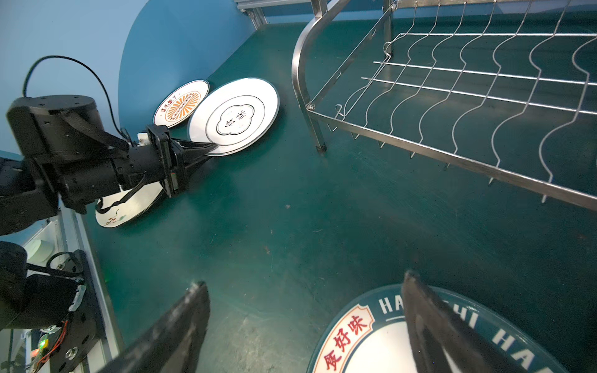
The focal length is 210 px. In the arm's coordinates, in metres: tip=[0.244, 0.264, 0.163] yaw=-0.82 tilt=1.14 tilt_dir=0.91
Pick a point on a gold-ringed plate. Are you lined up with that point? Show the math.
Gold-ringed plate: pixel (233, 118)
Going straight down, the gripper lands at: (345, 321)
Error right in the image ≈ -0.199 m
Error up in the image ≈ 0.351 m
Image right, in the arm's axes = (cos(yaw), sin(yaw)) = (cos(-0.82), sin(-0.82)) = (0.682, -0.731)
Image up, in the arm's axes = (-sin(yaw), cos(yaw)) = (0.731, 0.682)
Move = error right · image right + error up · image up = -0.199 · (0.682, -0.731) + 0.351 · (0.731, 0.682) = (0.121, 0.385) m
Target = tip + move = (0.244, 0.264) + (0.121, 0.385) = (0.365, 0.649) m
Length of the move = √(0.121² + 0.385²) = 0.404 m
Lined up (within 0.02 m)? 0.404 ≥ 0.02, so no
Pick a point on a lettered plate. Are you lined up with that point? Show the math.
Lettered plate: pixel (365, 355)
Going straight down, the gripper lands at: (345, 321)
Error right in the image ≈ 0.012 m
Error up in the image ≈ -0.024 m
Image right, in the arm's axes = (cos(yaw), sin(yaw)) = (cos(-0.82), sin(-0.82)) = (0.682, -0.731)
Image up, in the arm's axes = (-sin(yaw), cos(yaw)) = (0.731, 0.682)
Move = error right · image right + error up · image up = 0.012 · (0.682, -0.731) + (-0.024) · (0.731, 0.682) = (-0.009, -0.025) m
Target = tip + move = (0.244, 0.264) + (-0.009, -0.025) = (0.235, 0.239) m
Length of the move = √((-0.009)² + (-0.025)²) = 0.027 m
Lined up (within 0.02 m)? 0.027 ≥ 0.02, so no
